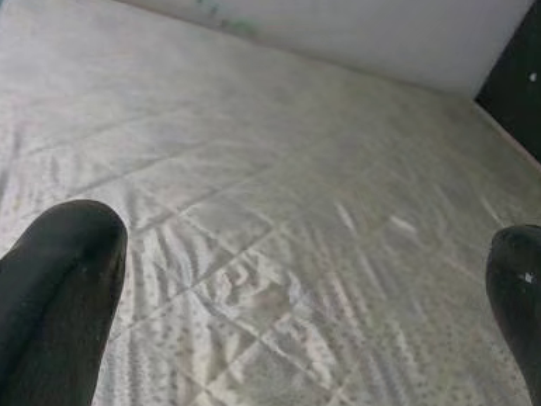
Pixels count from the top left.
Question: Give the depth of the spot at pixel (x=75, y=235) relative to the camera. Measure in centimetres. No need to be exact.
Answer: Approximately 9 centimetres.

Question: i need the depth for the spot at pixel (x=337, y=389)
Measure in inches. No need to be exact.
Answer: Approximately 24 inches.

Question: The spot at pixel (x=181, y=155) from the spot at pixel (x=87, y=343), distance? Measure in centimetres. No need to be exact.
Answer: Approximately 79 centimetres.

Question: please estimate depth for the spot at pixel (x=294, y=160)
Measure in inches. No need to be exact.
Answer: Approximately 38 inches.

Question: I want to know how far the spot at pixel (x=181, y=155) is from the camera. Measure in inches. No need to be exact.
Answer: Approximately 34 inches.

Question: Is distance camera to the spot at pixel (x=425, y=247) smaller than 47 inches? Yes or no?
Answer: Yes.

